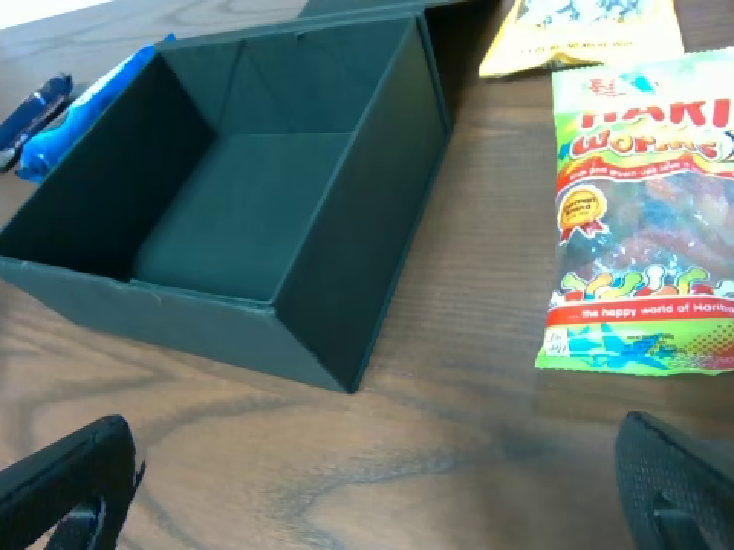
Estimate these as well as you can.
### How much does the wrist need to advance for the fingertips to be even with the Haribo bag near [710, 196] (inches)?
Roughly 5.4 inches.

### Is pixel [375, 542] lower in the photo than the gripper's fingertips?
Yes.

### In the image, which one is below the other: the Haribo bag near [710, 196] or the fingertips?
In the image, the fingertips are below the Haribo bag near [710, 196].

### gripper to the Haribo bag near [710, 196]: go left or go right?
My answer: right.

